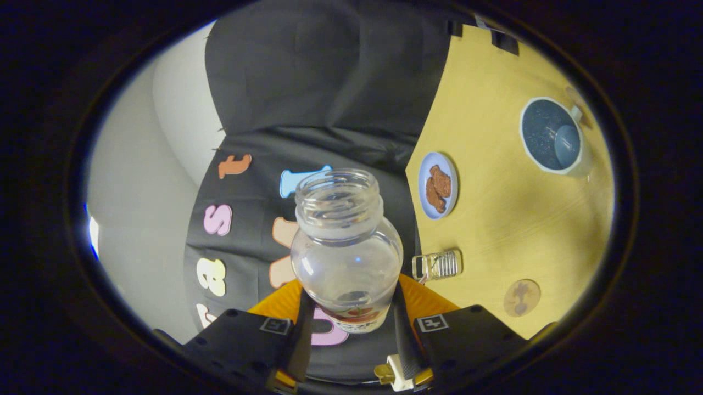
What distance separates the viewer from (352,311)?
91mm

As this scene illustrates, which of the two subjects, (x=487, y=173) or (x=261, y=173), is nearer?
(x=487, y=173)

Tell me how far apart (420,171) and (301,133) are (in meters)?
0.877

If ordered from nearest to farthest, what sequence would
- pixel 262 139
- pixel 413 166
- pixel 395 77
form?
pixel 413 166 < pixel 395 77 < pixel 262 139

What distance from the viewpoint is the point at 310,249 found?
0.282 feet

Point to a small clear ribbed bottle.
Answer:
[437,266]

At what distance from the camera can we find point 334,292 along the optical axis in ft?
0.276

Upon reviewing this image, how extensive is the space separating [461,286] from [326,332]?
560 millimetres

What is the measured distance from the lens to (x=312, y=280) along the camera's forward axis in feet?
0.282

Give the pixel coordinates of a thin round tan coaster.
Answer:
(522, 297)

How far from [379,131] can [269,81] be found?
835 mm

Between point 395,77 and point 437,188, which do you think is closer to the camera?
point 437,188

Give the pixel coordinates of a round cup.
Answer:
(552, 136)

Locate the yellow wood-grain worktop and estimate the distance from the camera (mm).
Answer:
(511, 219), 195 mm

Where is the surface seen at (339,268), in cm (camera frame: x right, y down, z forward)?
(-0.8, 3.6, 8.3)

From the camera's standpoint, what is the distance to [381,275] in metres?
0.087

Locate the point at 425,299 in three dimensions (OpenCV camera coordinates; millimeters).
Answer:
(44, 70, 93)

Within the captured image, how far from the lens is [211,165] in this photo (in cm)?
104.8

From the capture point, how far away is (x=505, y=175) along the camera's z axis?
0.208m

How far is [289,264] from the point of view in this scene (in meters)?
0.660

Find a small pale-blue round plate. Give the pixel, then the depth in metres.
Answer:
(437, 186), 0.419 metres

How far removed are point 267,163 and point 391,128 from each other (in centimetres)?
79.2
